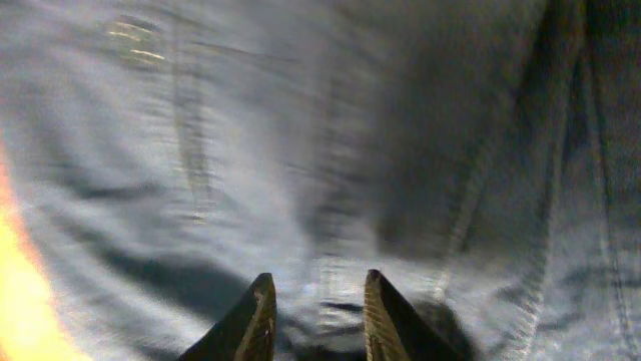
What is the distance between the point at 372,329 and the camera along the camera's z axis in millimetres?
84

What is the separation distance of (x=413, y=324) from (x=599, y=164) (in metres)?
0.075

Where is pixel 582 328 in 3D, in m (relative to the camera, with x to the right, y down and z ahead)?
(0.088, 0.050, 0.107)

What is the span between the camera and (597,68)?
85 mm

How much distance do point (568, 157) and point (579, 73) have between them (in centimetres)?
2.3

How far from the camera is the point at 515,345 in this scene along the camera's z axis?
11.5 centimetres

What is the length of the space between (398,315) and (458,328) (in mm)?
70

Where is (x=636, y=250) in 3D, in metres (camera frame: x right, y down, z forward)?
(0.094, 0.021, 0.095)

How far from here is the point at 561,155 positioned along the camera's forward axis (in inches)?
3.67

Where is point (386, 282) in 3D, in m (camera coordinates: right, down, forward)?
(0.018, 0.026, 0.083)

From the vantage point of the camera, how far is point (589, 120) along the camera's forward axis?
0.292 feet

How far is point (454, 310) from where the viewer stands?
0.118 m

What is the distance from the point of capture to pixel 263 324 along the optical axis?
0.252 ft

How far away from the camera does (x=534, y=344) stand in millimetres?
113

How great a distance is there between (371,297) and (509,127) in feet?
0.208

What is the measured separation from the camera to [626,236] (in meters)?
0.095

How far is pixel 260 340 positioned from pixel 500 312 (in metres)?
0.086
